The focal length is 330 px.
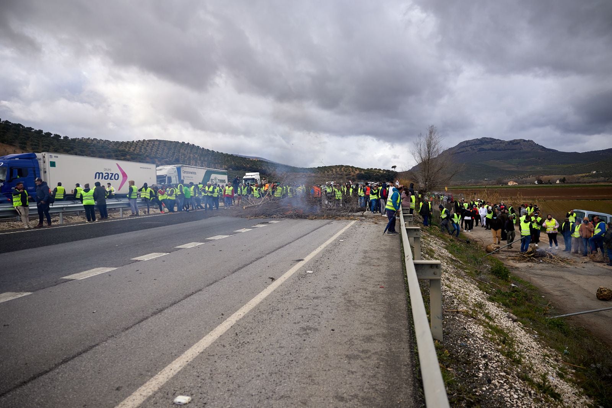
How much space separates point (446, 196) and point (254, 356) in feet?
129

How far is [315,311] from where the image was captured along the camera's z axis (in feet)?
14.0

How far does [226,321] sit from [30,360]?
1827 mm

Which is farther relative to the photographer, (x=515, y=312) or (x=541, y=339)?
(x=515, y=312)

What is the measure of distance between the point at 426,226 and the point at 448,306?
13.7 m

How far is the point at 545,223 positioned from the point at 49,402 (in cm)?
2052

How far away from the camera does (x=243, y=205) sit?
70.6ft

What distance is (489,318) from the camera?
561 centimetres

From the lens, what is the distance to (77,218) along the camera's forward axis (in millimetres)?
16766

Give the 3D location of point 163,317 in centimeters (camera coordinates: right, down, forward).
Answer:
(-173, 138, 404)

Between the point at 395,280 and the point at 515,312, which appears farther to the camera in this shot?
the point at 515,312

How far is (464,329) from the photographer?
434 cm

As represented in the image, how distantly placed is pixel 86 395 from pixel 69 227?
12.6 metres

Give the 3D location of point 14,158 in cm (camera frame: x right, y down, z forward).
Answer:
(-1569, -245, 1791)

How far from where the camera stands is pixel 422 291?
5.71m

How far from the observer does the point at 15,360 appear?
3.09 m

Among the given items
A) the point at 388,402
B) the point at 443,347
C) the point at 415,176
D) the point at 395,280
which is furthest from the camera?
the point at 415,176

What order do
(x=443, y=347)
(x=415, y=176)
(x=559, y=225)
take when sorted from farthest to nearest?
(x=415, y=176)
(x=559, y=225)
(x=443, y=347)

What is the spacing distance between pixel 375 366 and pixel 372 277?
2997 mm

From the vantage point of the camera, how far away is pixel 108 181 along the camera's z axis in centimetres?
2241

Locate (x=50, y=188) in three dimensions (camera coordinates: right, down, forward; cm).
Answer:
(-1471, -90, 1912)

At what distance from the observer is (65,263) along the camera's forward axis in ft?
22.8

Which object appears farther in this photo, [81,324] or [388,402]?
[81,324]
